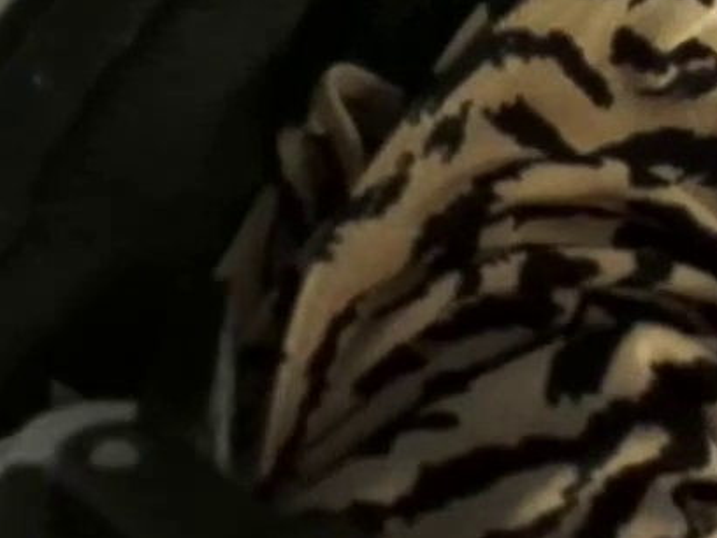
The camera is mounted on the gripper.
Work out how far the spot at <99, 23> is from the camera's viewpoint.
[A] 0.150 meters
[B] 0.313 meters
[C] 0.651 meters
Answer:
[A]
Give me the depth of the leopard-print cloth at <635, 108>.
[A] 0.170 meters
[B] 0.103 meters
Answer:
[A]
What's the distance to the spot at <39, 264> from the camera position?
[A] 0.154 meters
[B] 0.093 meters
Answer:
[A]
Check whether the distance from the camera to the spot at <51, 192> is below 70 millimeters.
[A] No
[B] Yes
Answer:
[A]
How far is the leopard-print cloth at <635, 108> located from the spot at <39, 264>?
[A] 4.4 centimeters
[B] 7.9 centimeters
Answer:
[B]
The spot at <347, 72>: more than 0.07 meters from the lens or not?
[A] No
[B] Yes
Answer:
[B]
